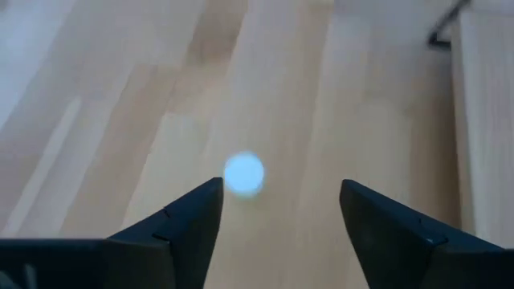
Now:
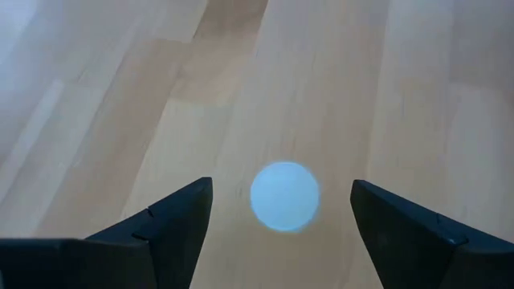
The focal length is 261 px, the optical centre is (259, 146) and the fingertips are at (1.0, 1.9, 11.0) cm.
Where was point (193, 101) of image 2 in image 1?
[183, 116]
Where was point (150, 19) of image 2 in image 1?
[148, 49]
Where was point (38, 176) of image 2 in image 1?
[65, 173]
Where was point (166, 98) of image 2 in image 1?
[162, 113]
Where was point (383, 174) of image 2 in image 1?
[318, 170]
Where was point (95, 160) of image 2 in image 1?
[109, 161]
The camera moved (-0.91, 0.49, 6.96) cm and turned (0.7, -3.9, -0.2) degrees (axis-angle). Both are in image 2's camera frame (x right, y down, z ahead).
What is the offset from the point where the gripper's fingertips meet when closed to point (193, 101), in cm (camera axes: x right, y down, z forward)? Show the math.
Match in image 1: (183, 116)
Lens distortion: small
Corrected for the turn = (183, 116) rotated by (-0.7, 3.9, 0.2) degrees = (202, 119)
Shift in y = 119 − 101 = 18 px
Pixels from centre = 119 − 146 = -27 px
Depth = (focal length × move down − pixels from centre × move ahead) / shift = (261 × 0.49 − (-27) × 6.96) / 18 = (127.89 − (-187.92)) / 18 = 315.81 / 18 = 17.5 cm
Right of the camera = (x − centre x) × depth / focal length = (193 − 259) × 17.5 / 261 = -4.4 cm
Down from the camera = (y − centre y) × depth / focal length = (101 − 146) × 17.5 / 261 = -3.0 cm
Offset = (right, down, depth) − fingertips = (-4.4, -3.0, 17.5) − (1.0, 1.9, 11.0) = (-5.4, -4.9, 6.5) cm
Between the fingers? no
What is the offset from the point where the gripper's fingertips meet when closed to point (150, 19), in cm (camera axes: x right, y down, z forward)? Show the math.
Match in image 1: (148, 49)
Lens distortion: small
Corrected for the turn = (148, 49) rotated by (-0.7, 3.9, 0.2) degrees = (169, 55)
Shift in y = 55 − 19 = 36 px
Pixels from centre = 55 − 146 = -91 px
Depth = (focal length × move down − pixels from centre × move ahead) / shift = (261 × 0.49 − (-91) × 6.96) / 36 = (127.89 − (-633.36)) / 36 = 761.25 / 36 = 21.1 cm
Right of the camera ≈ -8.9 cm
Down from the camera ≈ -10.4 cm
Offset = (right, down, depth) − fingertips = (-8.9, -10.4, 21.1) − (1.0, 1.9, 11.0) = (-9.9, -12.3, 10.1) cm
Between the fingers? no
